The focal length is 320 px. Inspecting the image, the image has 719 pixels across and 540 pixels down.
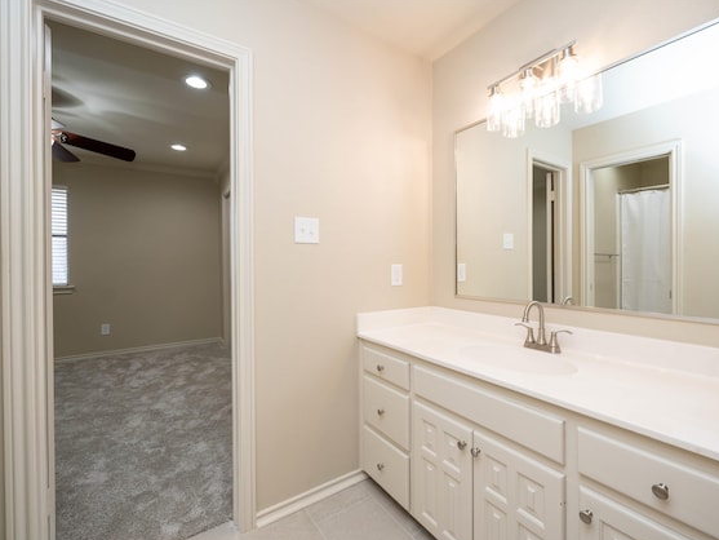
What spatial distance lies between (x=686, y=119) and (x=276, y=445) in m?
2.09

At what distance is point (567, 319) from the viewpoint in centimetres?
139

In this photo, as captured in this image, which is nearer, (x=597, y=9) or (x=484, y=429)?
(x=484, y=429)

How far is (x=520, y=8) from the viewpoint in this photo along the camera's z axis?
153 centimetres

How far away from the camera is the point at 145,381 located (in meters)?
3.36

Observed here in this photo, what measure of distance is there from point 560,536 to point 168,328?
4.98 metres

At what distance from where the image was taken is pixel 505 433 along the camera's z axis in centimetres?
101

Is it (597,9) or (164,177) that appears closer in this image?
(597,9)

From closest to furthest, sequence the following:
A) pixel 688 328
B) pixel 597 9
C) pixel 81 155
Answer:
pixel 688 328
pixel 597 9
pixel 81 155

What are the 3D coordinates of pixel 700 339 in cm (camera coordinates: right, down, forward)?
(114, 23, 102)

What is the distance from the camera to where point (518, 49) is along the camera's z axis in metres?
1.56

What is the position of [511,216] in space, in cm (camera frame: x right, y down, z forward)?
(81, -28, 166)

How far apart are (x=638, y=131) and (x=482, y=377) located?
111 centimetres

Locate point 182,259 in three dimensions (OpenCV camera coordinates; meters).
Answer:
(-2.51, -0.16, 4.71)

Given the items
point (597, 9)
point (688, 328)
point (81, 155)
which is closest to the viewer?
point (688, 328)

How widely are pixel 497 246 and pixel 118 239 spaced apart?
15.3 feet

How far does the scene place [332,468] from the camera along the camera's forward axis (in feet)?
5.55

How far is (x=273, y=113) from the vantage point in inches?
59.9

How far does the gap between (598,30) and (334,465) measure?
2336 mm

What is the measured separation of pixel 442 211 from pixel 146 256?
165 inches

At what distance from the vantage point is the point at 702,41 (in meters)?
1.02

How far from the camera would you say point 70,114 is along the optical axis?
9.35ft

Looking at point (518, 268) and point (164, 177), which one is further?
point (164, 177)
